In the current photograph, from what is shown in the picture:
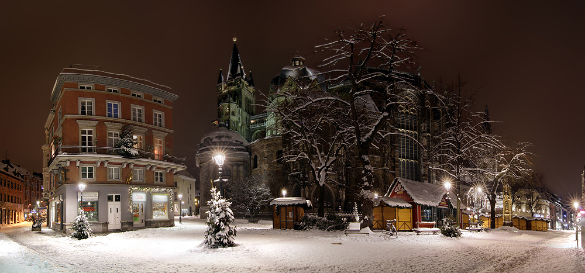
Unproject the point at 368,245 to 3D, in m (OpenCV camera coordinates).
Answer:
(3.41, 4.89, 17.77)

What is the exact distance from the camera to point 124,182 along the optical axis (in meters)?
30.9

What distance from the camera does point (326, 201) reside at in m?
48.4

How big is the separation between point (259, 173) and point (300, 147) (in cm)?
1396

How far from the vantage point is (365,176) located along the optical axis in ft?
78.2

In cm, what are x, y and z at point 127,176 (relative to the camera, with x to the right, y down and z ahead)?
(-1296, 317, 3119)

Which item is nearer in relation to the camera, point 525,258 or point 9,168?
point 525,258

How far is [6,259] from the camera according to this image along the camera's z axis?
13930 mm

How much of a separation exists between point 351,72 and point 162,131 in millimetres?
19140

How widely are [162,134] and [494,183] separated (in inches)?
1135

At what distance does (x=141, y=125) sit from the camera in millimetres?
32719

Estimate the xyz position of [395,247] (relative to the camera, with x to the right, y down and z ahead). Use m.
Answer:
(4.44, 4.81, 17.19)

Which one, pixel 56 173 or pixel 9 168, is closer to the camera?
pixel 56 173

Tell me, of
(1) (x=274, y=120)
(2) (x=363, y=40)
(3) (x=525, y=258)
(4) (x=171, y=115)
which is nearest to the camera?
(3) (x=525, y=258)

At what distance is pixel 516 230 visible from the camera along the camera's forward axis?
1320 inches

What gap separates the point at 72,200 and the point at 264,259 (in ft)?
71.1

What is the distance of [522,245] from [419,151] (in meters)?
30.1

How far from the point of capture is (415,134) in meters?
49.3

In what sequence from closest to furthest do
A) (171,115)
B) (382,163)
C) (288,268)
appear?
(288,268) → (171,115) → (382,163)

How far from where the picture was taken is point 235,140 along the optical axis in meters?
62.1

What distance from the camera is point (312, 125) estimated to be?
30.9 metres

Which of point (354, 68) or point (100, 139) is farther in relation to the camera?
point (100, 139)

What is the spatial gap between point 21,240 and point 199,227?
42.2 feet
